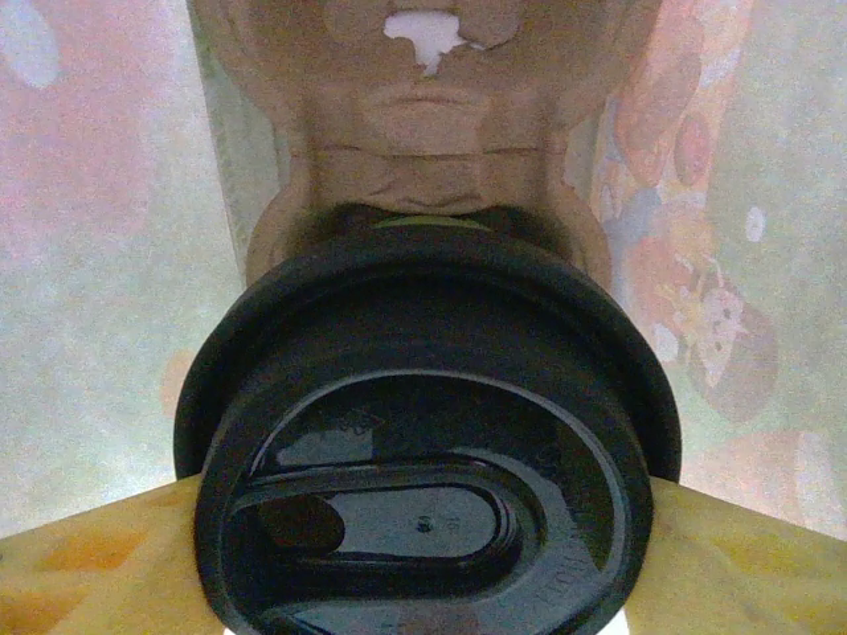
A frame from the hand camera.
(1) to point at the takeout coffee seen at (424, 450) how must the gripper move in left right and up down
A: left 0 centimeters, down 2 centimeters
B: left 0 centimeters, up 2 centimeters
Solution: B: left 0 centimeters, up 2 centimeters
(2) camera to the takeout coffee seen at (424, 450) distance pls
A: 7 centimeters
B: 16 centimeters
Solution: A: 7 centimeters
